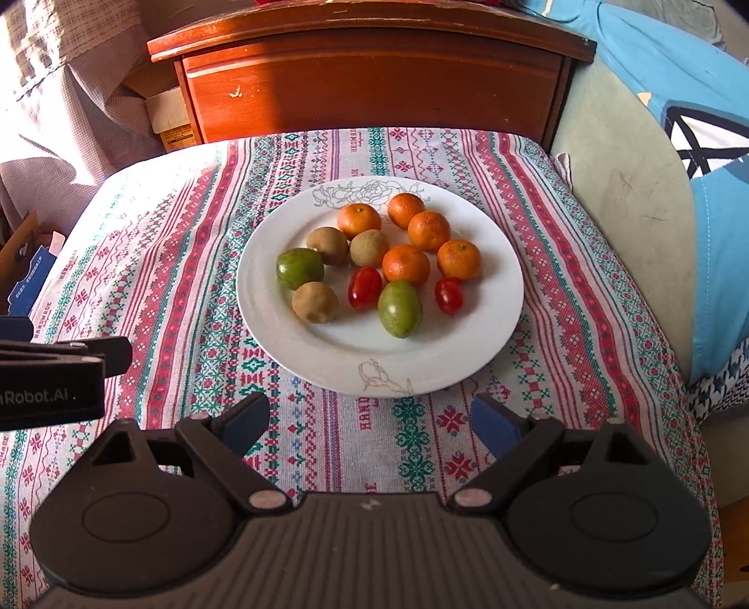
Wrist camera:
### Which is narrower in reality: the white plate near (x=349, y=356) or the green fruit near (x=399, y=305)?
green fruit

### On the screen, to get to the orange near (x=407, y=263), which vertical direction does the white plate near (x=349, y=356) need to take?
up

